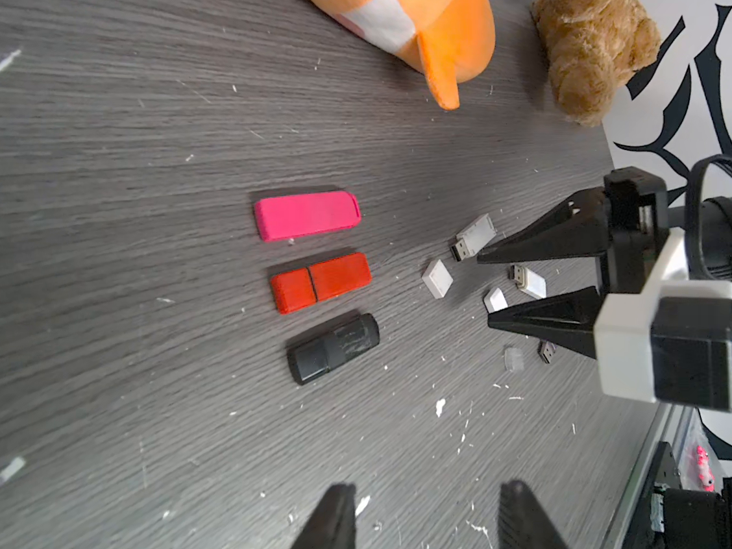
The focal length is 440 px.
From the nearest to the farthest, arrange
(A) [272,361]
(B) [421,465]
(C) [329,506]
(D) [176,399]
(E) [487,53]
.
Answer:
(C) [329,506] < (D) [176,399] < (A) [272,361] < (B) [421,465] < (E) [487,53]

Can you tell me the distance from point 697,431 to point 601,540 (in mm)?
397

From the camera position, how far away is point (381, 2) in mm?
209

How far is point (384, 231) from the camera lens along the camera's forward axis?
0.855 feet

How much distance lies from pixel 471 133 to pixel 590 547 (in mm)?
341

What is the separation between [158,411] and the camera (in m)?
0.168

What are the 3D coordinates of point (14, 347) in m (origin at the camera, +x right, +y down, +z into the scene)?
(-0.104, 0.020, 0.146)

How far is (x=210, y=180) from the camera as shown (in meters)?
0.196

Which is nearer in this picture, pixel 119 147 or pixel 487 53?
pixel 119 147

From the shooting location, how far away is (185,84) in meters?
0.196

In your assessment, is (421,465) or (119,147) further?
(421,465)

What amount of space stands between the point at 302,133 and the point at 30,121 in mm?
110

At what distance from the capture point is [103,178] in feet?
0.557

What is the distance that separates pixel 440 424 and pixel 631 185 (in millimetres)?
167

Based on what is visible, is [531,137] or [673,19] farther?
[673,19]

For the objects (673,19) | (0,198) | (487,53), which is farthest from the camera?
(673,19)

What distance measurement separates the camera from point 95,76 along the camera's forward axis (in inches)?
6.85

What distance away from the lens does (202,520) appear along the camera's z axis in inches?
6.71

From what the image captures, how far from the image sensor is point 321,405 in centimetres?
21.1

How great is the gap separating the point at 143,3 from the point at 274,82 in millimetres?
60

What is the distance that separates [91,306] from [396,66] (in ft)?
0.752

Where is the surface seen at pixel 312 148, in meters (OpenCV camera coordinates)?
(-0.026, -0.063, 0.236)

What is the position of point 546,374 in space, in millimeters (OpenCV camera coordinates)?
(155, 80, 356)
